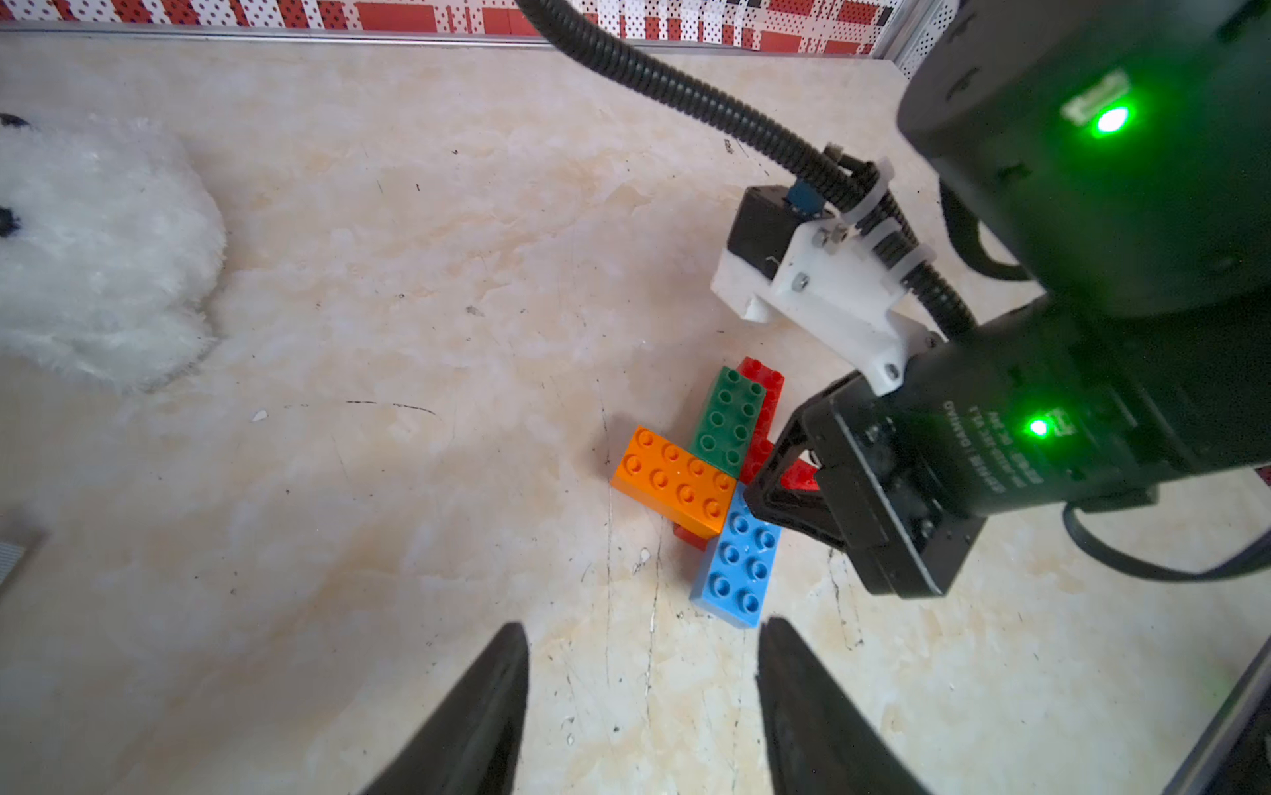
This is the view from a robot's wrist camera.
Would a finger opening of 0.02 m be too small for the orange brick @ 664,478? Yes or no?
Yes.
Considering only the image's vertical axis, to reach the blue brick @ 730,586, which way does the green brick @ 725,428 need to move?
down
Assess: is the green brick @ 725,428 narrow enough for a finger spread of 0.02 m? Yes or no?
No.
